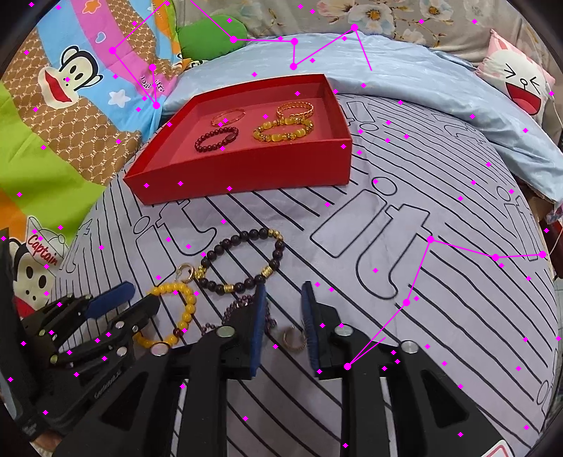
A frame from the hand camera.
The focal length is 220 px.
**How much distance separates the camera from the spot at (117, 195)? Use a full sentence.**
Along the camera's viewing axis, the spot at (117, 195) is 26.4 cm out.

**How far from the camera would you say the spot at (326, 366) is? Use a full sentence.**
The depth at the spot at (326, 366) is 6.4 cm.

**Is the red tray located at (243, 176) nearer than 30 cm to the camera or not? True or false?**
true

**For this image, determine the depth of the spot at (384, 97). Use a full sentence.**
Relative to the camera, the spot at (384, 97) sits at a depth of 29.7 cm.

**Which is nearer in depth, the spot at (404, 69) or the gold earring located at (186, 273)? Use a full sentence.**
In the comparison between the spot at (404, 69) and the gold earring located at (186, 273), the closer to the camera is the gold earring located at (186, 273).

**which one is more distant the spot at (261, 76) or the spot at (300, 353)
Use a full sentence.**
Comparing how far the spot at (261, 76) and the spot at (300, 353) are from the camera, the farther is the spot at (261, 76).

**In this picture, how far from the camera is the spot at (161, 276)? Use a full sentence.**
From where the picture was taken, the spot at (161, 276) is about 17.3 cm away.

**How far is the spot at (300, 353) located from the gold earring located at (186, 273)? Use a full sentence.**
Measured point to point, the spot at (300, 353) and the gold earring located at (186, 273) are 11.3 cm apart.

